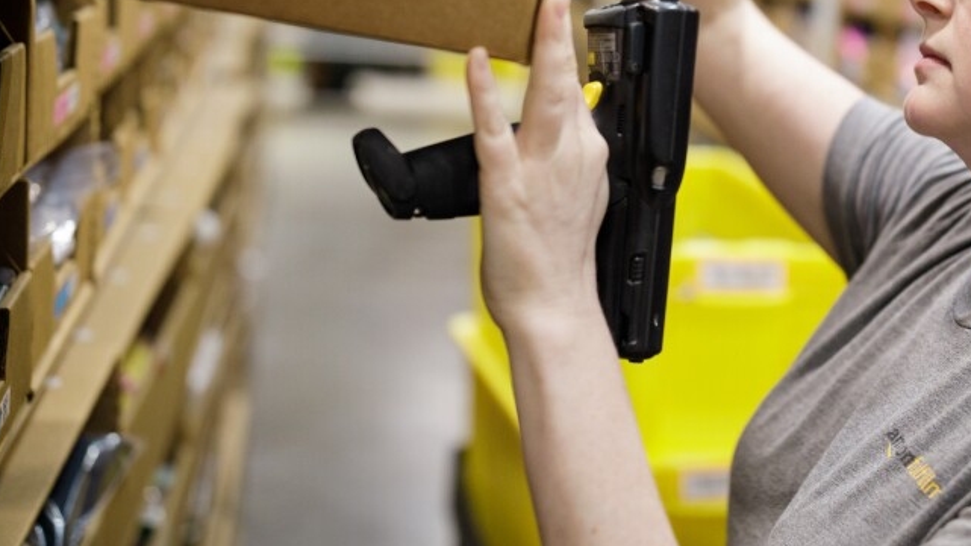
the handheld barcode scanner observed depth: 941mm
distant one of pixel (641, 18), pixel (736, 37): pixel (736, 37)
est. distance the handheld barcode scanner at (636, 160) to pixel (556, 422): 147mm
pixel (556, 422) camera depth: 880mm
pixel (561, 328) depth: 883mm
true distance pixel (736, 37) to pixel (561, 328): 394mm
